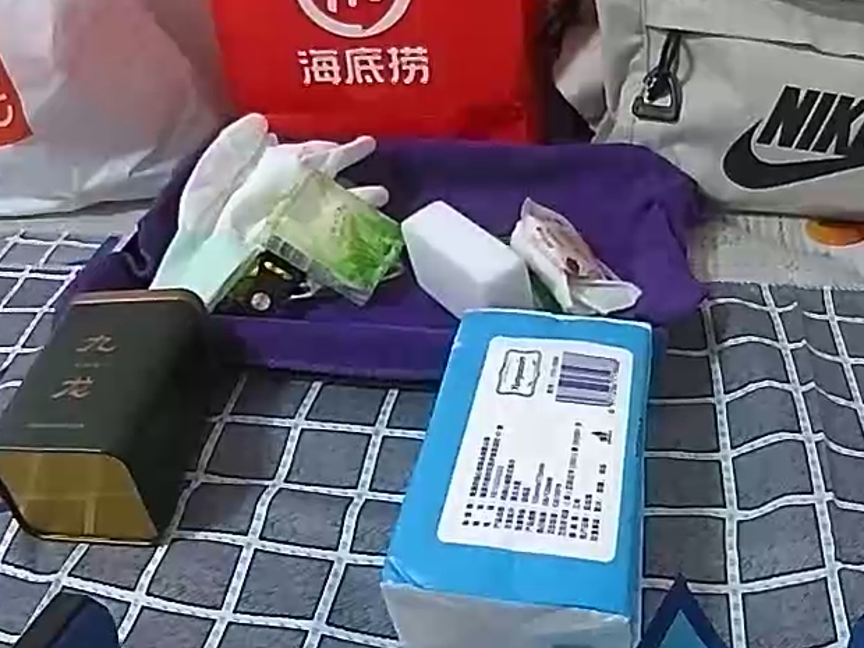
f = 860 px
<question>If this photo were flipped vertically, which side would the white Nike bag at column 803, row 78 be on, right or left?</question>
<answer>right</answer>
<question>Is a small cleared corner of the counter enough for the white Nike bag at column 803, row 78 if it's enough for the green packet at column 324, row 230?</question>
<answer>no</answer>
<question>If a box is put right beside the green packet at column 324, row 230 on its left-hand side in the picture, is it horizontally closer to the white block at column 463, row 268 than the green packet at column 324, row 230 is?</question>
<answer>no</answer>
<question>Suppose a toy car drives from the white Nike bag at column 803, row 78 straight to the photo's left side. Does it have to cross the middle of the photo?</question>
<answer>yes</answer>
<question>Someone mistakenly called the smaller of these two the bigger one. Which did they call bigger, the green packet at column 324, row 230 or the white Nike bag at column 803, row 78?</question>
<answer>the green packet</answer>
